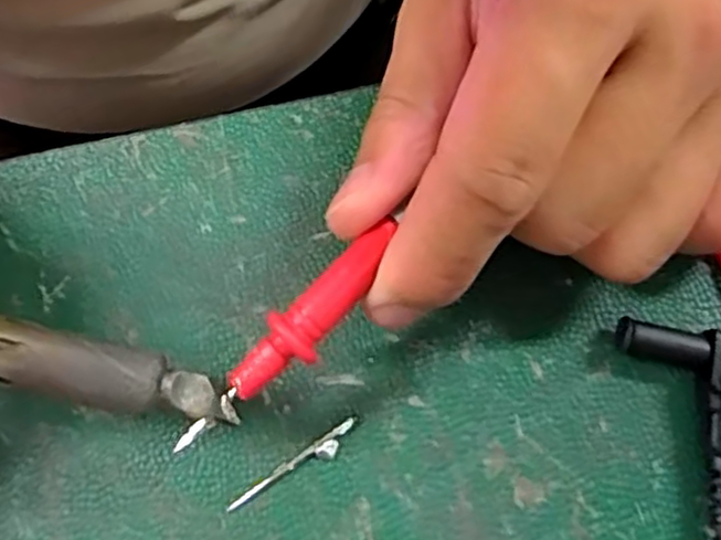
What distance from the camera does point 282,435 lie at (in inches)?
6.98

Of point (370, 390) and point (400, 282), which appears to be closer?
point (400, 282)

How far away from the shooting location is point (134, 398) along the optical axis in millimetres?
141

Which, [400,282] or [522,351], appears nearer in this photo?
[400,282]

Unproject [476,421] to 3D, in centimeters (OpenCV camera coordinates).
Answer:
(2.7, 3.3, 17.5)

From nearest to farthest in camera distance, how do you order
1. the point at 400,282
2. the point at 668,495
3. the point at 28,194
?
the point at 400,282, the point at 668,495, the point at 28,194

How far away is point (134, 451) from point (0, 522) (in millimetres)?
32

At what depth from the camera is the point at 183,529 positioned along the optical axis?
0.573ft

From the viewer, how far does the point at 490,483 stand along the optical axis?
0.566 feet

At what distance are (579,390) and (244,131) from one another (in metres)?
0.104

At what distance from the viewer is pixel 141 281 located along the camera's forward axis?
18.6 cm

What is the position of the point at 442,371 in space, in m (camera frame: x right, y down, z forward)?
(0.019, 0.022, 0.178)

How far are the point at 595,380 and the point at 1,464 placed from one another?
0.137 metres

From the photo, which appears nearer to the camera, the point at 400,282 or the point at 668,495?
the point at 400,282

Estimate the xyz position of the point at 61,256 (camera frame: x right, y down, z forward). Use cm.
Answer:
(-7.5, -0.5, 18.8)

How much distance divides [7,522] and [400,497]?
87 mm

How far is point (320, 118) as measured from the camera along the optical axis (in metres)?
0.191

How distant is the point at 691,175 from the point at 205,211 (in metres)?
0.115

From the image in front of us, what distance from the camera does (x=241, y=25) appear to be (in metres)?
0.300

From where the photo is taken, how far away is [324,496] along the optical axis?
174 millimetres

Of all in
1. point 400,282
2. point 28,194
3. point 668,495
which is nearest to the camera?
point 400,282

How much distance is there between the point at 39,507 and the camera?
6.98 inches

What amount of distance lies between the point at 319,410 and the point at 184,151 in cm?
7.4
